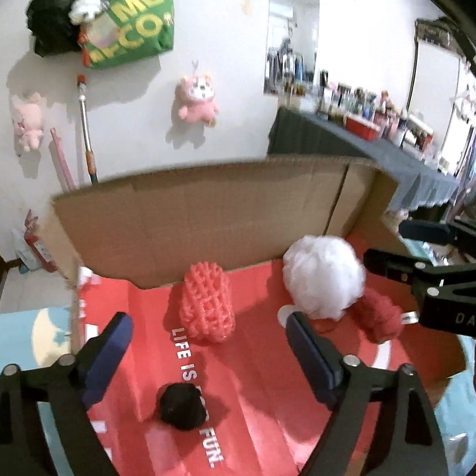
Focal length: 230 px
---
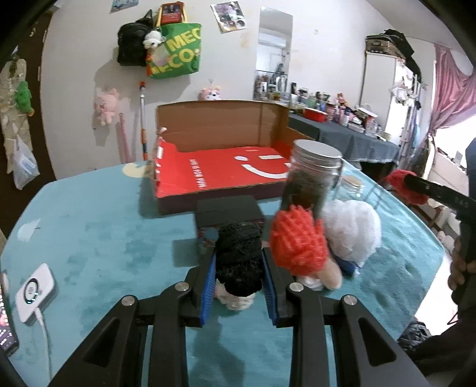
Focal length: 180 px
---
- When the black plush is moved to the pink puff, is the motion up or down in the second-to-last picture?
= up
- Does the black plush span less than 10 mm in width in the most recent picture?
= No
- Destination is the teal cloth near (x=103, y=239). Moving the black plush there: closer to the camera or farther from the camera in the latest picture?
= farther
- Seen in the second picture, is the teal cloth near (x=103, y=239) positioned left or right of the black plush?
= left
